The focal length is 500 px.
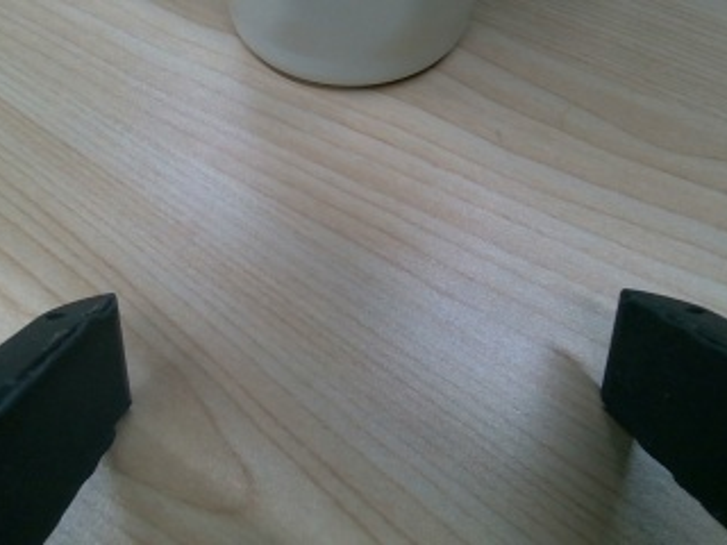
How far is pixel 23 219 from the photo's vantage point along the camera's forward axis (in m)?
0.109

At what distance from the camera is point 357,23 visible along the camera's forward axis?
0.118m

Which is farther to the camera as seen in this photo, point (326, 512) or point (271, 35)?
point (271, 35)

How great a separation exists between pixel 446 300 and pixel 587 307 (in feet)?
0.099

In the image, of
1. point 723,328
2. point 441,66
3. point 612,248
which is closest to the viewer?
point 723,328

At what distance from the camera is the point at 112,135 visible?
122 millimetres

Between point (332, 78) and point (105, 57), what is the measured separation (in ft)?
0.217

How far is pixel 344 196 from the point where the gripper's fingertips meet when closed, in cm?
2.6

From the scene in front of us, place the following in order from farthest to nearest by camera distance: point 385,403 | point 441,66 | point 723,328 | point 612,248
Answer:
point 441,66, point 612,248, point 385,403, point 723,328

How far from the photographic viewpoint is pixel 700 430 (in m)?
0.071

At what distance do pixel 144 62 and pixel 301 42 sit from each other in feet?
0.155

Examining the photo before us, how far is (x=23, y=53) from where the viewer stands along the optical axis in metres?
0.134

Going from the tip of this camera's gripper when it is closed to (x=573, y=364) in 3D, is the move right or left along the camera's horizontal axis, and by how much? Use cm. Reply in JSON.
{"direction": "right", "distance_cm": 4.3}

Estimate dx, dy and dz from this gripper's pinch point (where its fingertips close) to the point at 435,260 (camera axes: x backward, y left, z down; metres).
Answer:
(0.000, -0.017, -0.009)

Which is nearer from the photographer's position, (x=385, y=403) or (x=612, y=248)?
(x=385, y=403)

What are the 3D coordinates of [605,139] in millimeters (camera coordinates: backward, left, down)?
(-133, -62, -34)

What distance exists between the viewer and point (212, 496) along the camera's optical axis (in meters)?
0.087

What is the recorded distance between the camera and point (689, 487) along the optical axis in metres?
0.072

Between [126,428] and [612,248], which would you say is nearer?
[126,428]

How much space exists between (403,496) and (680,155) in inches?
4.32

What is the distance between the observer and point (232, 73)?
5.32 inches

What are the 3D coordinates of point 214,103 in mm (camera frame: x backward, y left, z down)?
(-130, 40, -46)

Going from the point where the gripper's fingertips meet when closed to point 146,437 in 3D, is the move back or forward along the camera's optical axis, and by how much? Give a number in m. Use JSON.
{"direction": "back", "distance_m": 0.022}

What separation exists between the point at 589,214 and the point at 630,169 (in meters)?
0.019

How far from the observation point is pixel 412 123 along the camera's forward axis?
5.15 inches

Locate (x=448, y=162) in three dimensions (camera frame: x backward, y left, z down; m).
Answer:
(-0.126, -0.021, -0.028)

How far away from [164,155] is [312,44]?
0.154 feet
